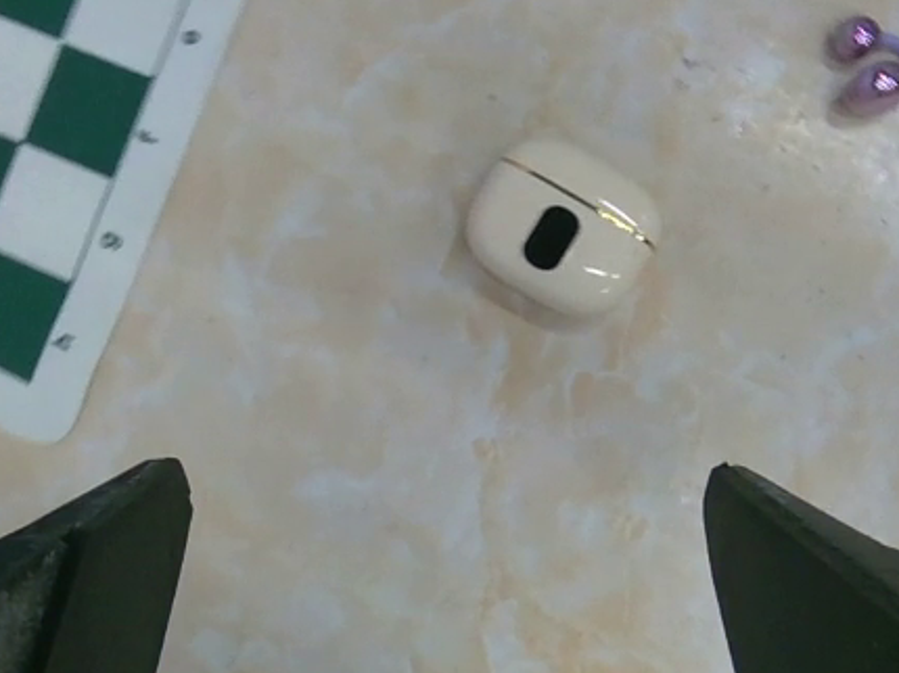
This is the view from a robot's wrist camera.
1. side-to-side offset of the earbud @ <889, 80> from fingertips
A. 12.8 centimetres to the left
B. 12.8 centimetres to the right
B
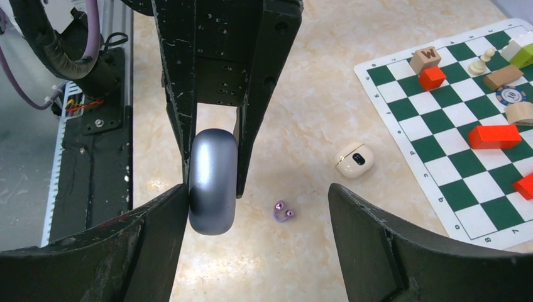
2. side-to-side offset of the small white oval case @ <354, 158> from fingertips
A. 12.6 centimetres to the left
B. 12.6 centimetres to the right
B
